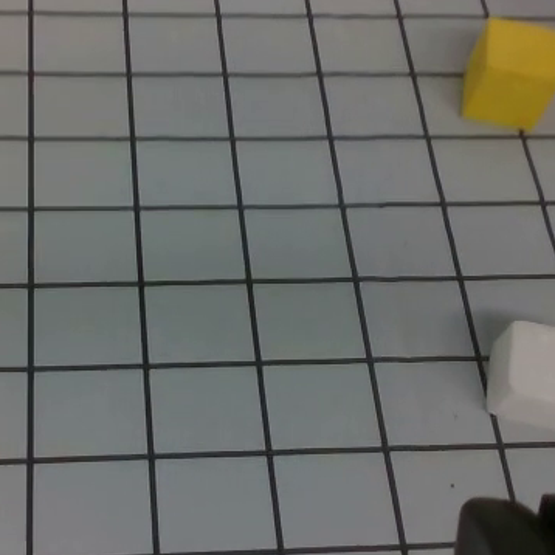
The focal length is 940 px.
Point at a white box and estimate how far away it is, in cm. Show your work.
Location: (538, 386)
Edge pixels: (531, 423), (550, 327)
Apparent size = sqrt((550 - 531)**2 + (423 - 327)**2) = 98 px
True size ~ 4.2 cm
Distance from the camera = focal length * true size / apparent size = 940 * 4.2 / 98 = 40.3 cm
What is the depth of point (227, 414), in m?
0.405
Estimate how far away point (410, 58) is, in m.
0.518
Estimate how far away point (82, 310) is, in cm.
42.4
